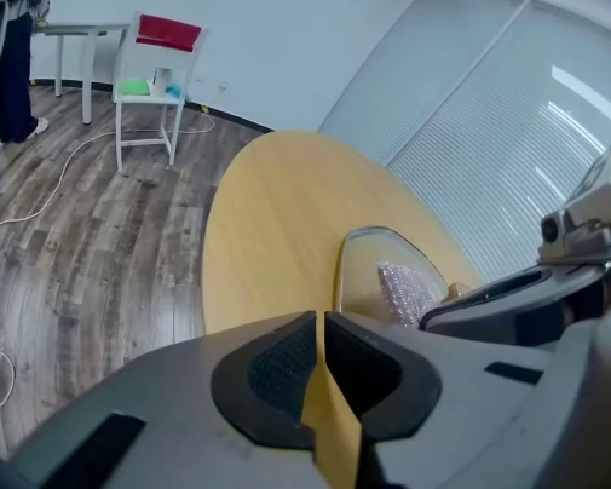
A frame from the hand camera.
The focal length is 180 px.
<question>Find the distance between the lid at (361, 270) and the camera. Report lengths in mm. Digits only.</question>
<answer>204</answer>
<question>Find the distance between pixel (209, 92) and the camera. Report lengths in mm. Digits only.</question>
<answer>1394</answer>
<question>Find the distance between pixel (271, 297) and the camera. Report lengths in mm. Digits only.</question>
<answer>135</answer>
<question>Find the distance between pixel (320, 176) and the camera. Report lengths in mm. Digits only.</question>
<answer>298</answer>
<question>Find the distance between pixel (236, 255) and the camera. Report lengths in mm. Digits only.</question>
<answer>139</answer>
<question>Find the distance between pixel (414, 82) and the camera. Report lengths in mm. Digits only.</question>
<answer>856</answer>
